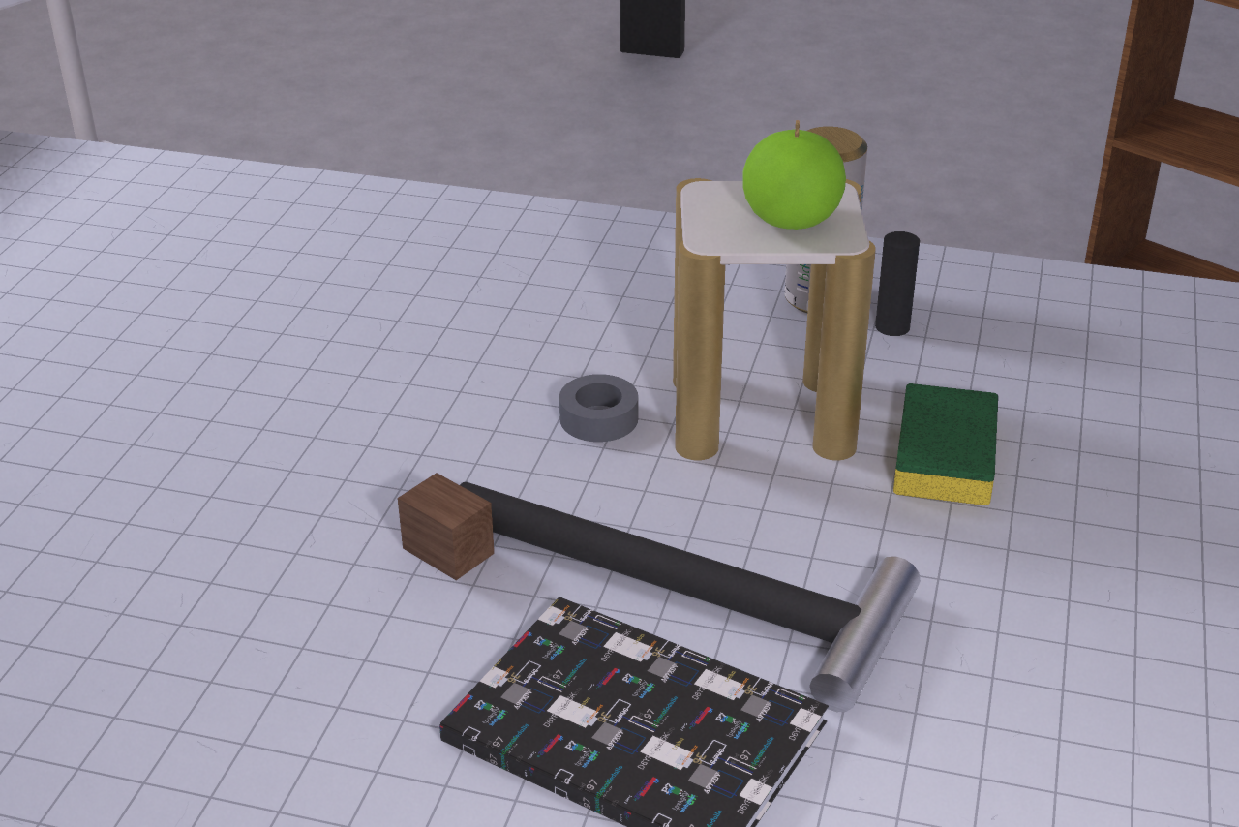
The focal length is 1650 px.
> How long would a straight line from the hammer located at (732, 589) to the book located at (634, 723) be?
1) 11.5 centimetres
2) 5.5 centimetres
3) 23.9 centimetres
1)
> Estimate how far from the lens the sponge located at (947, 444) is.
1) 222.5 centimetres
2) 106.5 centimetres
2)
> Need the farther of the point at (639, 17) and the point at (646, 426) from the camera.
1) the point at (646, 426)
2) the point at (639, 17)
2)
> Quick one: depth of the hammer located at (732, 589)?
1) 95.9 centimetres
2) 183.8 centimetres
1)
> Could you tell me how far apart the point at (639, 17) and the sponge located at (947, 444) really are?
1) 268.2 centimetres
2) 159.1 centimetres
1)
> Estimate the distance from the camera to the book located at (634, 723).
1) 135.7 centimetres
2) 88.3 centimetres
2)
